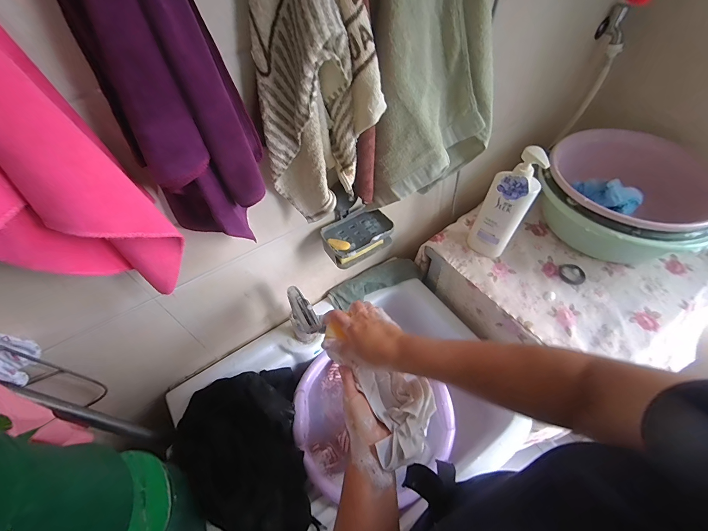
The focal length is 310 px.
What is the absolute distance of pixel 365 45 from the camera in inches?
13.75

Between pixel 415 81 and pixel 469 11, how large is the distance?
0.098m

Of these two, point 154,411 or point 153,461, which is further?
point 154,411

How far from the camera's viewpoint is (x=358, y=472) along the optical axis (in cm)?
36.4

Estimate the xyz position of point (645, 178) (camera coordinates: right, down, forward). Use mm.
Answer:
(741, -221, 800)

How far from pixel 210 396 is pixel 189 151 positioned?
54.3 cm

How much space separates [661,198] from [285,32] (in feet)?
3.161

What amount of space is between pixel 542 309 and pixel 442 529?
52.8 cm

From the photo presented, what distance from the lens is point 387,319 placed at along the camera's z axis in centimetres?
48.1

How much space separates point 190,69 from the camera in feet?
0.970

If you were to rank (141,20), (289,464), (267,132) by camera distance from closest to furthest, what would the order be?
(141,20) < (267,132) < (289,464)

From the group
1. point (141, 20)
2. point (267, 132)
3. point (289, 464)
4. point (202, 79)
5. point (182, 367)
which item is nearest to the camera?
point (141, 20)

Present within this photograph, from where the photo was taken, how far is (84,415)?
0.520 metres

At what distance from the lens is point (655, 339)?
633 mm

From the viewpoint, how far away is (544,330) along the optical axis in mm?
650

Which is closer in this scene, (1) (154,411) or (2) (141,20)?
(2) (141,20)

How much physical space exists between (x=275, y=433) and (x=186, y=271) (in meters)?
0.362

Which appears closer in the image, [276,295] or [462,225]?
[276,295]

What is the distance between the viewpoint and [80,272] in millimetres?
356

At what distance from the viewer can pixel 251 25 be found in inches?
13.32

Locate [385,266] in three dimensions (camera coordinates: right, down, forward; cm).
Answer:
(8.7, 0.2, 86.3)

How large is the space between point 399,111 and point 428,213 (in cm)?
44.7

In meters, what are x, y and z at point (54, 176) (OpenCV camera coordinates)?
(-0.260, -0.077, 0.273)
